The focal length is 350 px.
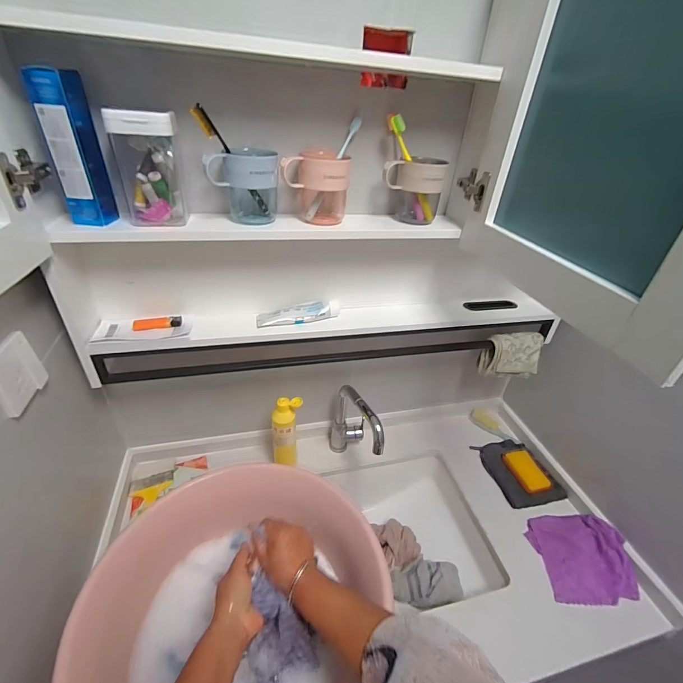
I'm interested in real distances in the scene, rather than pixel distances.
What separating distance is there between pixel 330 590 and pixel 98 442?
1.790ft

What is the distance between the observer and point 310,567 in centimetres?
51.5

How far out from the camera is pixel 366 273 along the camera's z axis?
849 millimetres

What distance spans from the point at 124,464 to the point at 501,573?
86.3cm

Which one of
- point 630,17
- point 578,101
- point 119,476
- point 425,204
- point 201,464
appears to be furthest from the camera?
point 201,464

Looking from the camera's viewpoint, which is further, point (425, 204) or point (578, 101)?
point (425, 204)

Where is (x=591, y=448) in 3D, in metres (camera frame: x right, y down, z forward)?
(0.585, 0.250, 0.825)

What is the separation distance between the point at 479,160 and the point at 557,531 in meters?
0.784

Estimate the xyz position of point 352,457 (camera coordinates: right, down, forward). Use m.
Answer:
(0.030, 0.315, 0.959)

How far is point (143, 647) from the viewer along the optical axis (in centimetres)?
52.8

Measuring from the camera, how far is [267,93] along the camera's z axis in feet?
1.933

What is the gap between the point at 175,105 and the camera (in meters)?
0.565

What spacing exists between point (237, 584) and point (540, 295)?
567mm

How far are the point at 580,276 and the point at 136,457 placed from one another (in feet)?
3.187

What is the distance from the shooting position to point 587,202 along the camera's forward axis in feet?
1.414

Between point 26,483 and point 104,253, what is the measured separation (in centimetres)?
37.9

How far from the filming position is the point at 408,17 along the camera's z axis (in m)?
0.546

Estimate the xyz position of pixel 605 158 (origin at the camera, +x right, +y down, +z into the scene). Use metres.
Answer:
(0.304, -0.211, 0.407)

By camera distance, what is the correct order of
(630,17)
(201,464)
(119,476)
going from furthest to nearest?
(201,464)
(119,476)
(630,17)

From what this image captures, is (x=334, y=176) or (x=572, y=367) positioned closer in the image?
(x=334, y=176)

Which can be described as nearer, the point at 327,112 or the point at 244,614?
the point at 244,614

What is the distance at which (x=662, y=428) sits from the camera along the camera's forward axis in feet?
2.184

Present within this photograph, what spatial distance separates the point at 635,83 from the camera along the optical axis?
0.368m
